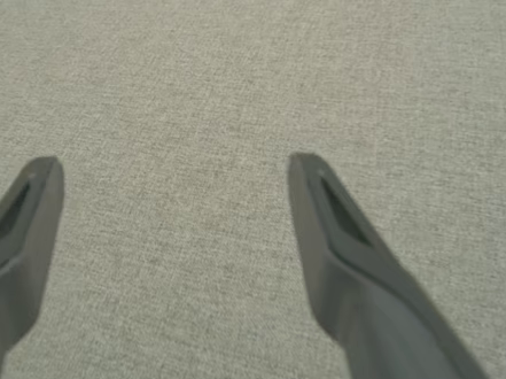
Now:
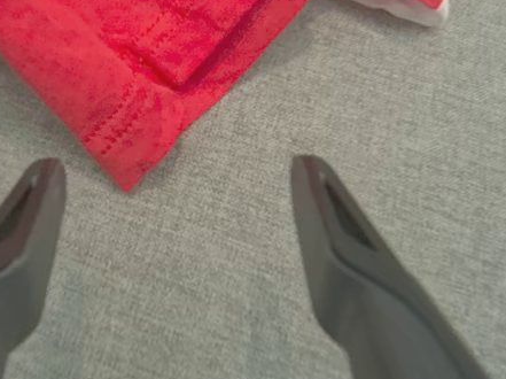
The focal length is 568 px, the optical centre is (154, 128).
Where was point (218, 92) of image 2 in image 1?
hidden
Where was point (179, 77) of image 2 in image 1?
hidden
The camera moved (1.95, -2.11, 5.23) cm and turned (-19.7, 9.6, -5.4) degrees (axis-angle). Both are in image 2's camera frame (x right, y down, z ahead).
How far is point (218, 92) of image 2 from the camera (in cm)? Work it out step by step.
Same point in image 1: hidden, so can't triangulate
Depth by eye: about 16.6 cm
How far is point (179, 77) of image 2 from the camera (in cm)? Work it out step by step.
Same point in image 1: hidden, so can't triangulate
Depth by eye: about 15.9 cm
